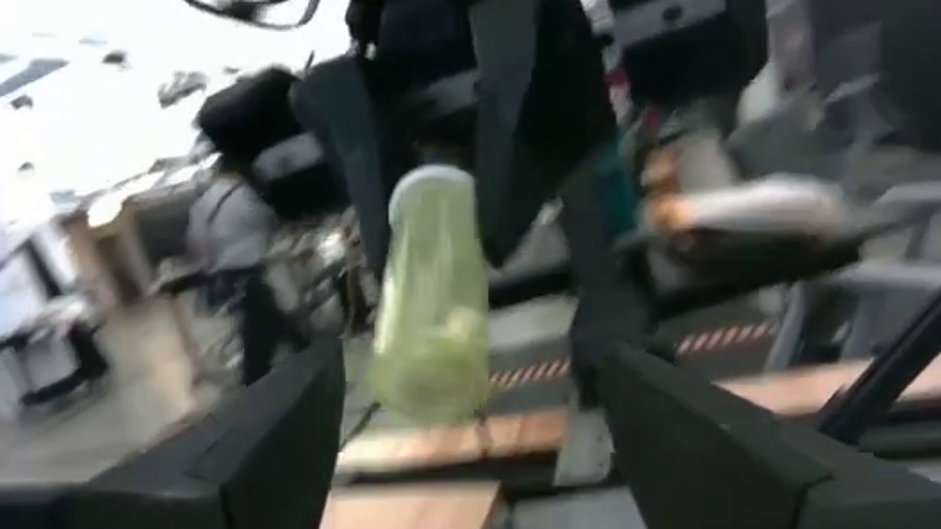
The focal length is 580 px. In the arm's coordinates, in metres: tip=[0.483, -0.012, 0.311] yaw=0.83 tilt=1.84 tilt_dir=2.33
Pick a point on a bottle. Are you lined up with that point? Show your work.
Bottle: at (435, 314)
Where the gripper would land, going straight down: (475, 365)
Offset right in the image ≈ -0.005 m
Offset up in the image ≈ 0.007 m
Image right, in the arm's axes = (cos(yaw), sin(yaw)) = (cos(0.83), sin(0.83)) = (0.675, 0.738)
Image up, in the arm's axes = (-sin(yaw), cos(yaw)) = (-0.738, 0.675)
Move = offset right × image right + offset up × image up = -0.005 × (0.675, 0.738) + 0.007 × (-0.738, 0.675) = (-0.009, 0.001) m
Target = tip + move = (0.483, -0.012) + (-0.009, 0.001) = (0.474, -0.011) m
Length of the move = √((-0.009)² + 0.001²) = 0.009 m
Lined up (within 0.02 m)? 0.009 < 0.02, so yes
